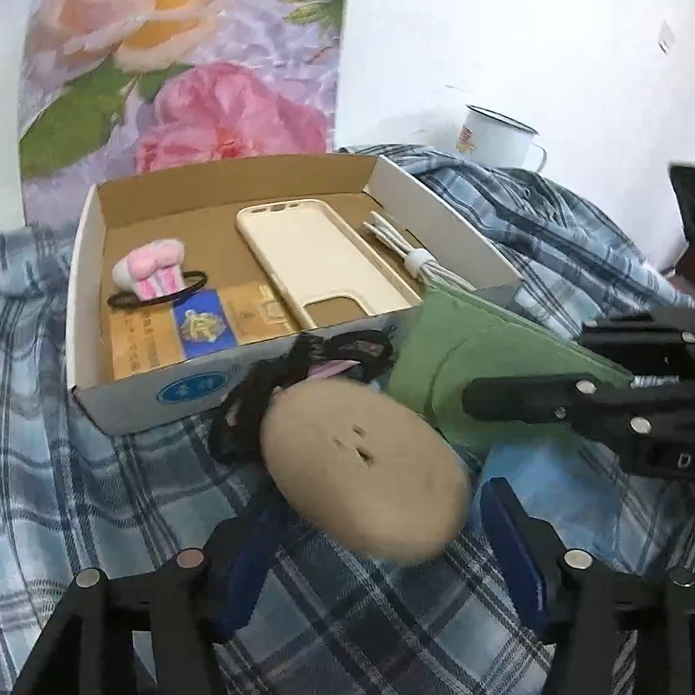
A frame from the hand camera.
Operator: From the camera's angle, does the round beige perforated disc head right if it's pushed away from the white enamel mug?
A. no
B. yes
Robot: A
Operator: For an observer way out past the round beige perforated disc and the white enamel mug, facing the camera, which would be the background object, the round beige perforated disc or the white enamel mug?
A. the round beige perforated disc
B. the white enamel mug
Robot: A
Operator: Would it be correct to say the green pouch sits farther from the lens than the white enamel mug?
A. yes
B. no
Robot: B
Operator: Pushed sideways the long way to the frame's border, which border does the white enamel mug hit, right or left?
A. left
B. right
Robot: A
